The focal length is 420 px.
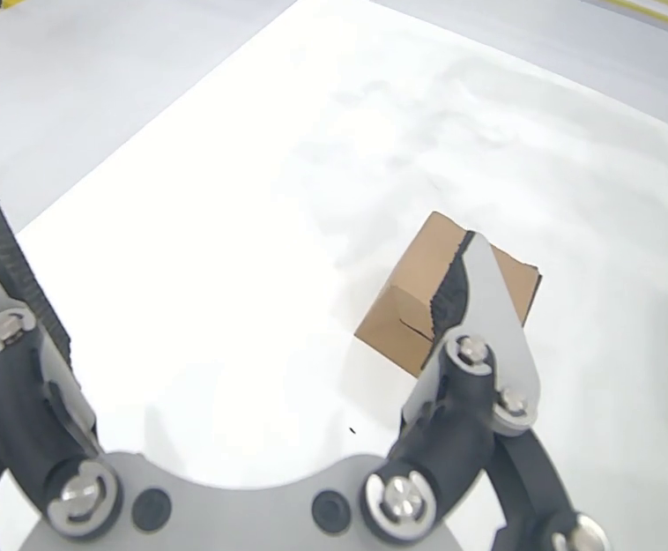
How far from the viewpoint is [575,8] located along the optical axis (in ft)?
7.569

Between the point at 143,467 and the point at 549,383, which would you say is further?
the point at 549,383

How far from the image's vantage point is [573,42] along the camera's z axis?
2060mm

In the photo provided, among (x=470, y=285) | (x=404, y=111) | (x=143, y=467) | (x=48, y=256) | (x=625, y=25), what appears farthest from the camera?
(x=625, y=25)

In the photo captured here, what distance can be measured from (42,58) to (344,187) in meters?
1.540

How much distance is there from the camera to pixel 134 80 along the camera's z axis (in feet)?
4.337

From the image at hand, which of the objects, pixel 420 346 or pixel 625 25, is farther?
pixel 625 25

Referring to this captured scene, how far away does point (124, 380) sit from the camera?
0.275 metres

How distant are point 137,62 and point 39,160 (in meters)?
0.580

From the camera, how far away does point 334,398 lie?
31.6 cm

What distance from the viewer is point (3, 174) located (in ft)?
3.292

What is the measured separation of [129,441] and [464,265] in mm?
241

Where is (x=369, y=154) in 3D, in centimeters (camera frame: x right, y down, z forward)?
(3.9, -13.0, 45.9)

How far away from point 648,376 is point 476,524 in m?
0.211

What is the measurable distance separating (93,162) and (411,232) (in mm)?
1065

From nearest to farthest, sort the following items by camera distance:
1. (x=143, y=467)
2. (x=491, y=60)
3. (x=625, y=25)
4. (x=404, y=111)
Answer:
(x=143, y=467) < (x=404, y=111) < (x=491, y=60) < (x=625, y=25)

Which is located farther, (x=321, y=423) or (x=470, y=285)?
(x=321, y=423)

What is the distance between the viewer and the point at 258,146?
1.390 ft

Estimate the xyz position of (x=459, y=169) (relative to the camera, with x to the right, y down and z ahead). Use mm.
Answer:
(136, -115, 481)

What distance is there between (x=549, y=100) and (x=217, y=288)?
530 millimetres

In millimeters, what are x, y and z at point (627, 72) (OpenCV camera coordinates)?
(1316, -904, 1994)

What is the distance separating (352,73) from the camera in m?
0.533

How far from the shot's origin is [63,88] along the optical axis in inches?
48.30
